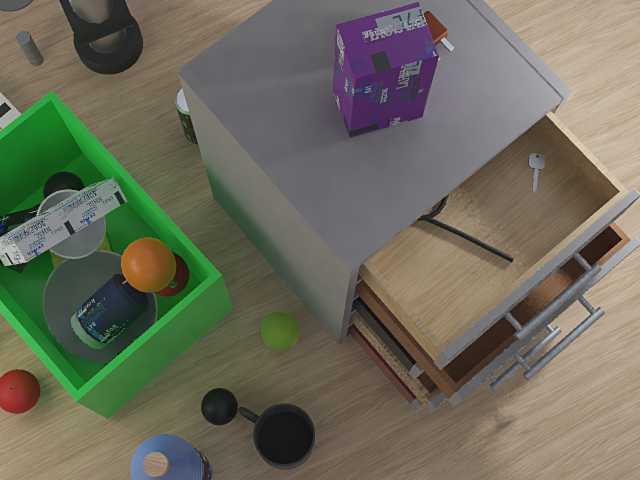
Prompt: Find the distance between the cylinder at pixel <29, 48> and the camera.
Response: around 5.5 ft

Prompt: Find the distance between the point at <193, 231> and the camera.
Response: around 5.4 ft

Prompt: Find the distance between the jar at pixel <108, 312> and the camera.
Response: around 4.9 ft

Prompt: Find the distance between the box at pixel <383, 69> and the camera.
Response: around 3.4 ft

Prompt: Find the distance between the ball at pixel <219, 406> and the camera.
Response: around 5.0 ft

